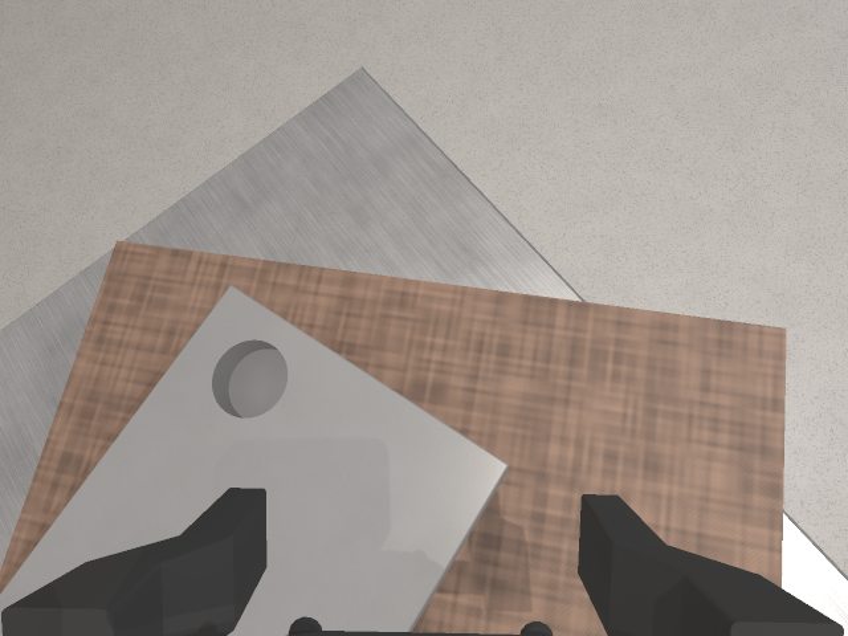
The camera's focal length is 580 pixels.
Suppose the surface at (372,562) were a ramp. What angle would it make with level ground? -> 0°.
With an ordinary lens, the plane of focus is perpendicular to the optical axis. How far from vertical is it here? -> 72°.
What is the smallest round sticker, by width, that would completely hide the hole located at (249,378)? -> 30 mm.
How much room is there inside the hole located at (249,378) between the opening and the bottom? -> 14 mm.
